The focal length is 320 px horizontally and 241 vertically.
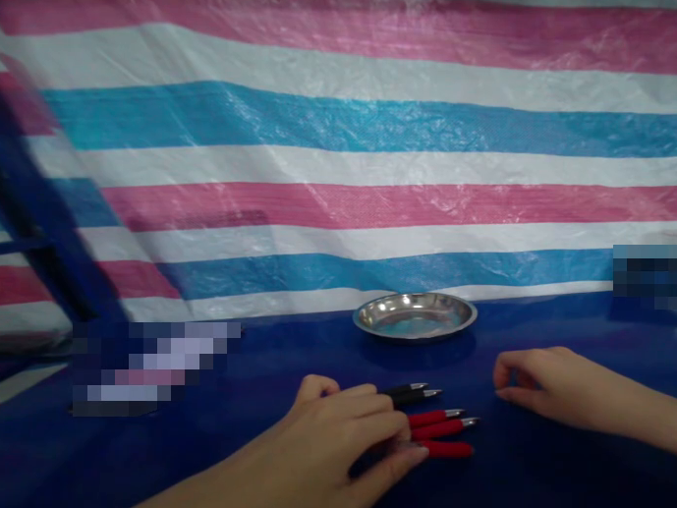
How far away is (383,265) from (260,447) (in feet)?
1.042

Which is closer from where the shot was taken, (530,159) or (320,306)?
(530,159)

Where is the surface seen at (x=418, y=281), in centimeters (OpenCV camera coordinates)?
(11.6, 5.4, 46.3)

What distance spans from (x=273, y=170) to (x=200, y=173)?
107 millimetres

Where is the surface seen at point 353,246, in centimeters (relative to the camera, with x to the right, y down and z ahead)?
(2.2, -1.4, 44.0)

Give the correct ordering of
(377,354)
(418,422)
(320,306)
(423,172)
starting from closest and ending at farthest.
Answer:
(418,422) → (377,354) → (423,172) → (320,306)

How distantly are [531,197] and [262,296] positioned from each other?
44.7cm

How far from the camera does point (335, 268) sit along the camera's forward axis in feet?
1.603

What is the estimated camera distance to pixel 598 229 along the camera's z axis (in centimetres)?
43.2

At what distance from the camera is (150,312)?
552 mm

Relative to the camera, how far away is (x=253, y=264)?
1.703ft

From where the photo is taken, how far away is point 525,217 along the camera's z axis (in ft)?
1.445

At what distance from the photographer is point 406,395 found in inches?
9.53

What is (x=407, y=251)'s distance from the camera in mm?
454

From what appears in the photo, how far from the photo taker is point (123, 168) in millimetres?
503

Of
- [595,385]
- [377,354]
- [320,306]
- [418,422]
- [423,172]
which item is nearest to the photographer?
[595,385]

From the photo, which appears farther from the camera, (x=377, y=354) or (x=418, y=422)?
(x=377, y=354)

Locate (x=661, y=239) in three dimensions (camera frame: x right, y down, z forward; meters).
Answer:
(0.498, -0.039, 0.401)

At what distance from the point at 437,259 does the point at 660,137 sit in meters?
0.410

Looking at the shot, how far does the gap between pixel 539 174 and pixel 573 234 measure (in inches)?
5.30

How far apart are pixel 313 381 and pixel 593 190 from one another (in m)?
0.500

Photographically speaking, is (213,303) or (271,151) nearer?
(271,151)

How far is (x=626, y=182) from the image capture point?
0.426 metres
